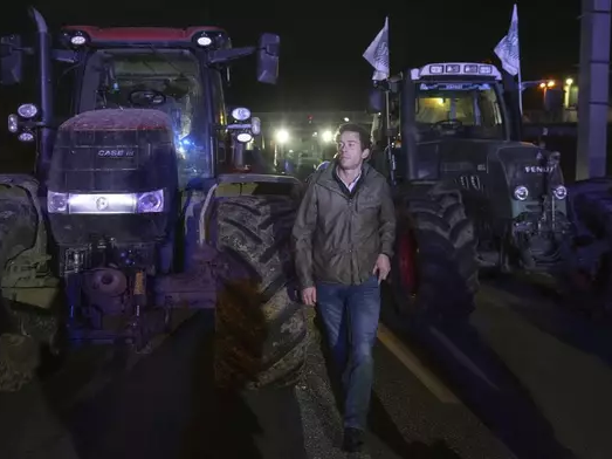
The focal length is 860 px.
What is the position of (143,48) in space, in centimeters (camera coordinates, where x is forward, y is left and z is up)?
(790, 149, 166)

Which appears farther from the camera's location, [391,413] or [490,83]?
[490,83]

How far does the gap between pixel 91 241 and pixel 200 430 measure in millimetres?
1552

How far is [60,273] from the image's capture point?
615cm

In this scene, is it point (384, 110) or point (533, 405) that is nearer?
point (533, 405)

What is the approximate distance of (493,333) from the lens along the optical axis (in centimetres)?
829

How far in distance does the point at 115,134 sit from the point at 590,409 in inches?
152

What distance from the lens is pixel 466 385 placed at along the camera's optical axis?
651 centimetres

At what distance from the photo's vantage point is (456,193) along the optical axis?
9000 mm

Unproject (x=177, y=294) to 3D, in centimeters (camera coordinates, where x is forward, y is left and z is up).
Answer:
(601, 90, -45)

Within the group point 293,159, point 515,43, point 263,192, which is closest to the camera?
point 263,192

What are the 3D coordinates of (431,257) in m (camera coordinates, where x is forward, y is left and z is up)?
(8.37, -1.22, -0.27)

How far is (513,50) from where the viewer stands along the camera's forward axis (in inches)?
501

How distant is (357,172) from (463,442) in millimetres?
1779

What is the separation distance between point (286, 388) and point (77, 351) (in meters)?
2.13

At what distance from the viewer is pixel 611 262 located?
8532 mm

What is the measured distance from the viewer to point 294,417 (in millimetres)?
5775

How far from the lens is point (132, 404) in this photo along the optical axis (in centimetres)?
605

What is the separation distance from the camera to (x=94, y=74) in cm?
803

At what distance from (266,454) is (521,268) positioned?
4.78m

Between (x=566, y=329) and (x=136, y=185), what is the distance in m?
4.60

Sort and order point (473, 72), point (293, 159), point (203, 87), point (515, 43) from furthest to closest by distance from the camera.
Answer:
1. point (293, 159)
2. point (515, 43)
3. point (473, 72)
4. point (203, 87)

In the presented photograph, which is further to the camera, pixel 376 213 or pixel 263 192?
pixel 263 192
